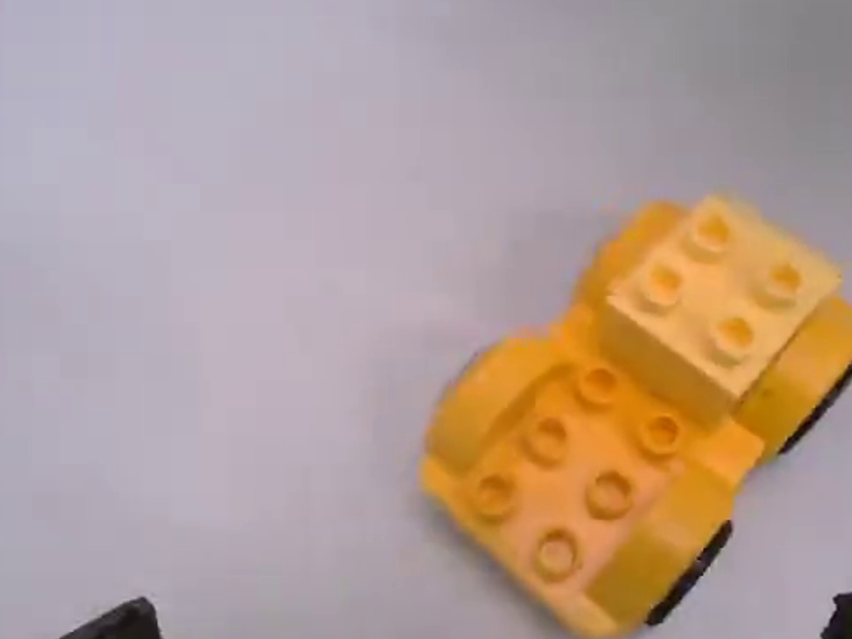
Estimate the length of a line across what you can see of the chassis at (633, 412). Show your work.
Real span ≈ 9.0 cm
Endpoints: (501, 566), (788, 235)
Span in the image = √((788 - 501)² + (566 - 235)²) = 438 px
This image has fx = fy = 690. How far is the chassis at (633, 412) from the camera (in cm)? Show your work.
Distance = focal length × real span / span in the image = 690 × 9.0 / 438 = 14.2 cm
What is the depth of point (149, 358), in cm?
17.6
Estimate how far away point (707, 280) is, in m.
0.138
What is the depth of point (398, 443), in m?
0.166
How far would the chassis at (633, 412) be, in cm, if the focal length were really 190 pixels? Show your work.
Distance = focal length × real span / span in the image = 190 × 9.0 / 438 = 3.9 cm
